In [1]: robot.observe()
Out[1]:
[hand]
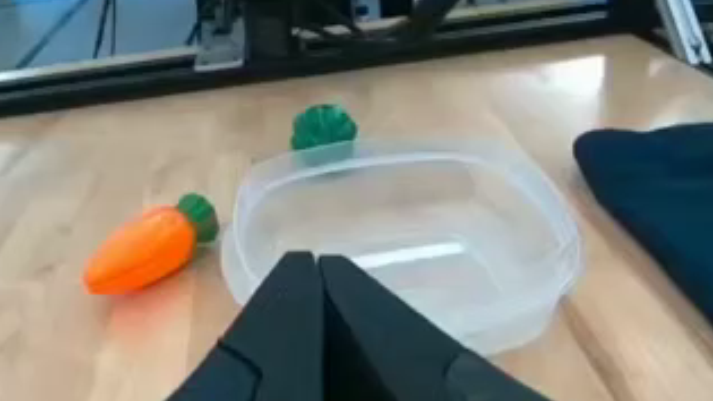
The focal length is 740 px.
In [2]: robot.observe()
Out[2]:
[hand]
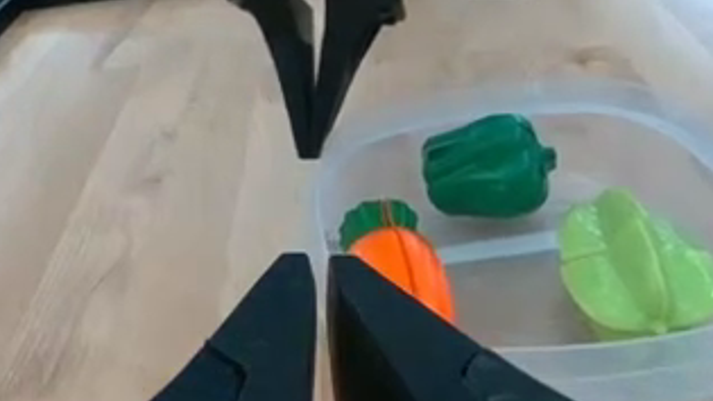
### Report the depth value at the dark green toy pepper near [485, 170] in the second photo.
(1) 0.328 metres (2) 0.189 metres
(1)

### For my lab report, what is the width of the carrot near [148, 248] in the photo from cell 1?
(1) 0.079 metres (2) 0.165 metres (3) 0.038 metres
(3)

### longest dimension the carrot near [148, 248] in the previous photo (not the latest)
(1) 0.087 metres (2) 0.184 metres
(1)

